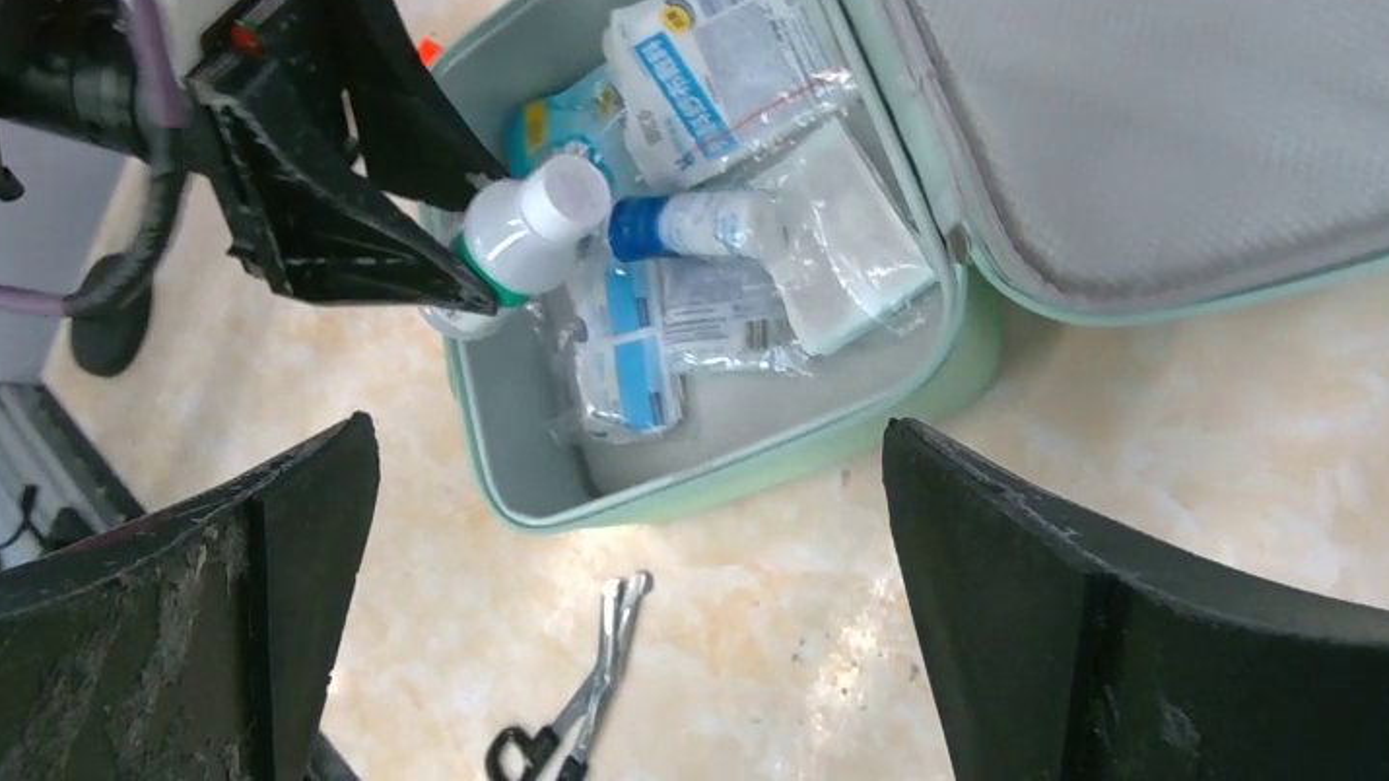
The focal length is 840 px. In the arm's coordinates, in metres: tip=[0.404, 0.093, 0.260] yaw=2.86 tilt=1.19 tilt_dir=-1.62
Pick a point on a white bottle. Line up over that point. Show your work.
White bottle: at (533, 216)
Spot straight below the gripper: (928, 495)
Offset right in the picture ~ -0.101 m
Offset up in the picture ~ 0.095 m
Picture right, in the arm's axes = (cos(yaw), sin(yaw)) = (cos(2.86), sin(2.86)) = (-0.961, 0.278)
Picture up, in the arm's axes = (-sin(yaw), cos(yaw)) = (-0.278, -0.961)
Move = offset right * picture right + offset up * picture up = -0.101 * (-0.961, 0.278) + 0.095 * (-0.278, -0.961) = (0.071, -0.119) m
Target = tip + move = (0.404, 0.093) + (0.071, -0.119) = (0.475, -0.026) m
Distance to move = sqrt(0.071**2 + (-0.119)**2) = 0.139 m
Lined up already (within 0.02 m)? 0.139 >= 0.02, so no
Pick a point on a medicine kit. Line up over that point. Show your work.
Medicine kit: at (1145, 96)
Spot straight below the gripper: (928, 495)
Offset right in the picture ~ 0.096 m
Offset up in the picture ~ 0.125 m
Picture right, in the arm's axes = (cos(yaw), sin(yaw)) = (cos(2.86), sin(2.86)) = (-0.961, 0.278)
Picture up, in the arm's axes = (-sin(yaw), cos(yaw)) = (-0.278, -0.961)
Move = offset right * picture right + offset up * picture up = 0.096 * (-0.961, 0.278) + 0.125 * (-0.278, -0.961) = (-0.127, -0.093) m
Target = tip + move = (0.404, 0.093) + (-0.127, -0.093) = (0.277, 0.000) m
Distance to move = sqrt((-0.127)**2 + (-0.093)**2) = 0.157 m
Lined up already (within 0.02 m)? 0.157 >= 0.02, so no
